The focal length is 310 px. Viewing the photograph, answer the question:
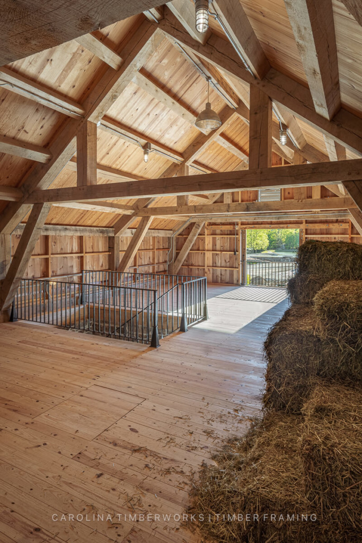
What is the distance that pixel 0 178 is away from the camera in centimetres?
550

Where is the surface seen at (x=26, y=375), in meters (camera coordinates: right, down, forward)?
(-1.89, 1.28, 3.80)

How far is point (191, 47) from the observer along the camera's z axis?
3791 millimetres

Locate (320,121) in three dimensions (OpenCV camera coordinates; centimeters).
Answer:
(143, -153, 317)

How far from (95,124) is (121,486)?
501 centimetres

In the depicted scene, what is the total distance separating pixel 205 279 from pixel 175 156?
3371 millimetres

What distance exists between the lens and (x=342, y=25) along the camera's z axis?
1.84 m

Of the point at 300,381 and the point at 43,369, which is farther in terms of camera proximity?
the point at 43,369

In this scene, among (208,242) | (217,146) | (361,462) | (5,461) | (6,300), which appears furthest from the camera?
(208,242)

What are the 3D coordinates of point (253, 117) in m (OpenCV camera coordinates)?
(0.86, -1.82, 3.66)

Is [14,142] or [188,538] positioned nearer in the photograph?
[188,538]

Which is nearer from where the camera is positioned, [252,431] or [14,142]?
[252,431]

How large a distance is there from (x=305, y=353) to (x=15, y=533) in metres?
2.17

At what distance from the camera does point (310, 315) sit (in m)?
3.00

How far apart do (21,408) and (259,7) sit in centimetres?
420

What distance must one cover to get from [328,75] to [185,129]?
555cm

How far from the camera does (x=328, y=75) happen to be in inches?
91.2

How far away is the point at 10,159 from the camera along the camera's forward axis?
5.27 meters

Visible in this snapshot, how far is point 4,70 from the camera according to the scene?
3859 mm

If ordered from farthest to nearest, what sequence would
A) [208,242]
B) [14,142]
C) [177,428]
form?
[208,242]
[14,142]
[177,428]

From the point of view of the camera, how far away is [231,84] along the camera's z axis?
5977mm

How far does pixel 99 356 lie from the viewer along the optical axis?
447 centimetres

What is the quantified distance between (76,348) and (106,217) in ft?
18.9
